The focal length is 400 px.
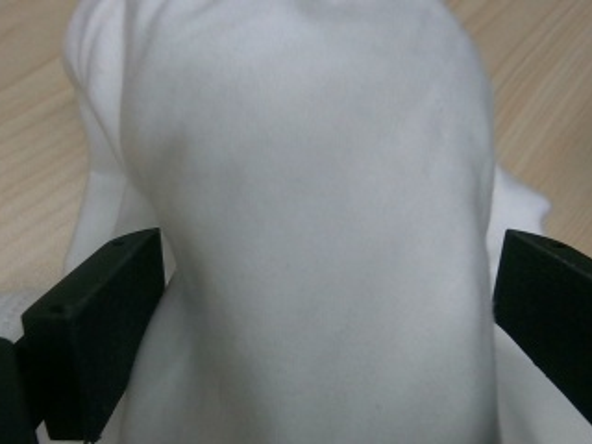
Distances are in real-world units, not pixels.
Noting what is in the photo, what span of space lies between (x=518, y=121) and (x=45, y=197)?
0.198 meters

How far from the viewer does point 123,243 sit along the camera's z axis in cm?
8.3

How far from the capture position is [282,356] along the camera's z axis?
5.8 centimetres

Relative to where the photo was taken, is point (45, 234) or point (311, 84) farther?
point (45, 234)

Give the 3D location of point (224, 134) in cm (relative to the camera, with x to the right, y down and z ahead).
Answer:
(-1.2, -1.5, 6.8)

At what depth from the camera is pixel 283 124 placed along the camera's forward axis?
0.219ft

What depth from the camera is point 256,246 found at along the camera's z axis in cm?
6.2

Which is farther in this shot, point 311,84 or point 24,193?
point 24,193

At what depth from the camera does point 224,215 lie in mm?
65

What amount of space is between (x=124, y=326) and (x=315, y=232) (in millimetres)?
41

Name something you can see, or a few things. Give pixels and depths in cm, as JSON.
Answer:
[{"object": "cloth", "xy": [309, 167], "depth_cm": 6.5}]

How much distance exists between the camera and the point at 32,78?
15.0cm

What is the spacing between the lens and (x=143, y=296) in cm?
8.1

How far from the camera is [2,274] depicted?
0.401 ft

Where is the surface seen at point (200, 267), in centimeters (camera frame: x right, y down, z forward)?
(-1.6, 0.7, 6.6)

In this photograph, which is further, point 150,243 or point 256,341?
point 150,243

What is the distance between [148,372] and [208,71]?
5.7 centimetres

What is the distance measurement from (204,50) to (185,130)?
1.5 cm
